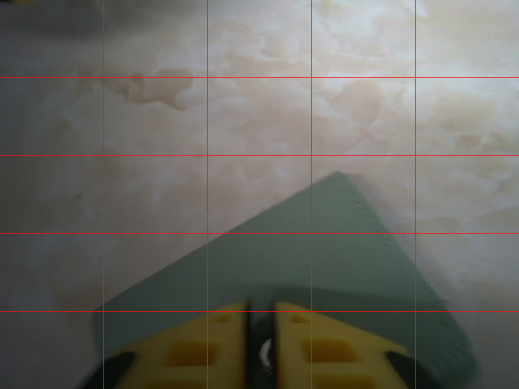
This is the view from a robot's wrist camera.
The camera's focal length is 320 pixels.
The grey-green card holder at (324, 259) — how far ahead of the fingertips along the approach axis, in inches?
Approx. 0.5 inches
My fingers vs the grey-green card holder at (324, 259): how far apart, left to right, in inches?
Right 0.8 inches
